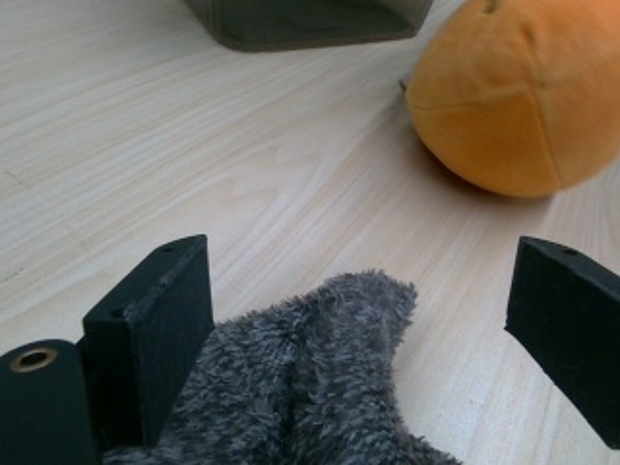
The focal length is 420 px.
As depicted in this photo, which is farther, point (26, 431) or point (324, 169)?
point (324, 169)

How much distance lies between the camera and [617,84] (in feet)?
0.546

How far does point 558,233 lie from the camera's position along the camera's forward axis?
228 millimetres

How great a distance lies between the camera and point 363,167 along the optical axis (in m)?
0.242

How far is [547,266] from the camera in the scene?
0.084 m

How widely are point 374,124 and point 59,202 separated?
0.184 meters

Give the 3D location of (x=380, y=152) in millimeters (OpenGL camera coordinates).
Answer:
(43, 49, -254)

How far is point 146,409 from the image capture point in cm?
6.7

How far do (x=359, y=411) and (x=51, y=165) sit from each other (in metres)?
0.190

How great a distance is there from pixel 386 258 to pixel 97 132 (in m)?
0.167

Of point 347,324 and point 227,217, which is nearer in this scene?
point 347,324

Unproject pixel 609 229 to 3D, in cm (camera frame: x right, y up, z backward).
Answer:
(17.4, 0.2, -23.7)

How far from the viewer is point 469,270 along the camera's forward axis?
0.658 feet

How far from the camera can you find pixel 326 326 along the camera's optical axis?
0.441ft

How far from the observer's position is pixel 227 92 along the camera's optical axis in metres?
0.274

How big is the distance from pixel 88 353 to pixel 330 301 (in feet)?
0.292

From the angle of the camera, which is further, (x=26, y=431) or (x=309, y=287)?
(x=309, y=287)

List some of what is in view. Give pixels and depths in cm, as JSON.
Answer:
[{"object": "toy", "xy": [541, 88], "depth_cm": 17.4}, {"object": "sock", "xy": [320, 378], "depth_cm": 11.5}]
